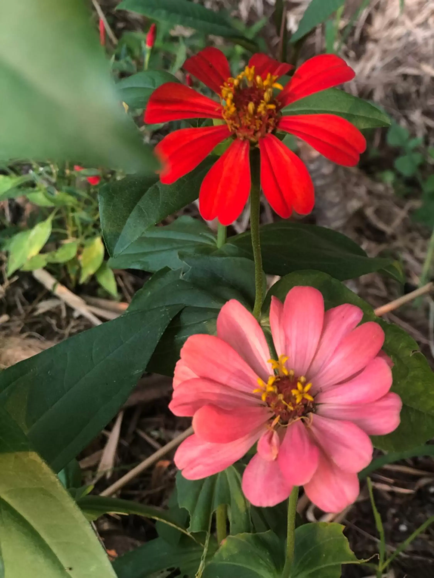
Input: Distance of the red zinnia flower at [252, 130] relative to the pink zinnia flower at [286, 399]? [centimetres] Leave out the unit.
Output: 8.3
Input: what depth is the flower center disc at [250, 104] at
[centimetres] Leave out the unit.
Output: 23.0
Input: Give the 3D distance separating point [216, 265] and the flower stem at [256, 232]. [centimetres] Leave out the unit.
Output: 4.4
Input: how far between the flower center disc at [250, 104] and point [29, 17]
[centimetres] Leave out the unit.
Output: 13.0
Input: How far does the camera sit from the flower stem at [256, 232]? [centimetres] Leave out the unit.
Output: 20.7
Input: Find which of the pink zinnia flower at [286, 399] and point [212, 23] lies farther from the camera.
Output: point [212, 23]
